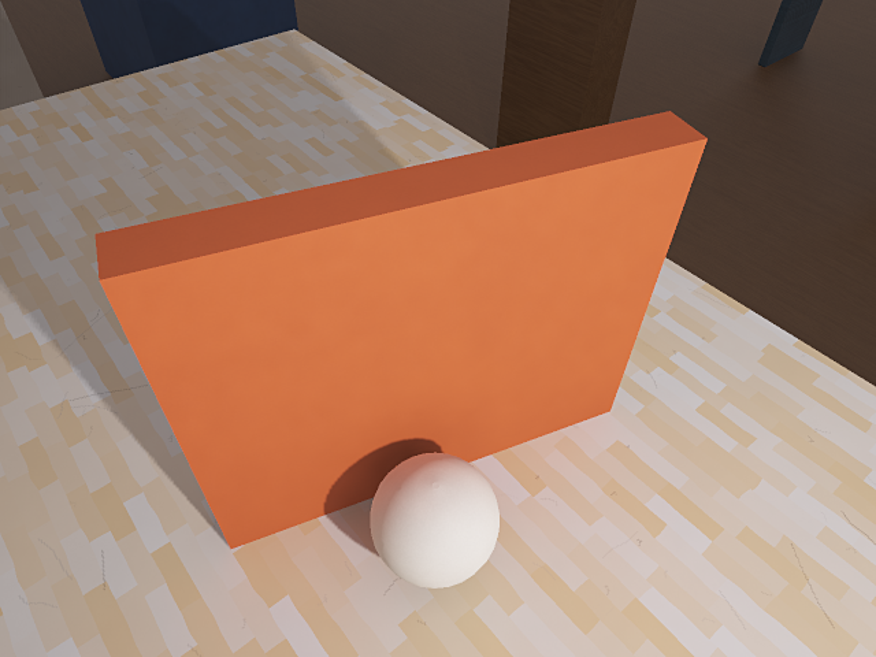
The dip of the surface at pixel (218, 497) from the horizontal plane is 90°.
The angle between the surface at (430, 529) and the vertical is 54°.
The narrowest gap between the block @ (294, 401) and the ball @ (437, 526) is 0.3 inches.
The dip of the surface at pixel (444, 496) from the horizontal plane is 11°.
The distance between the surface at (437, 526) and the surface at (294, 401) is 2.9 inches.
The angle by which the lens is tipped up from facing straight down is 44°.
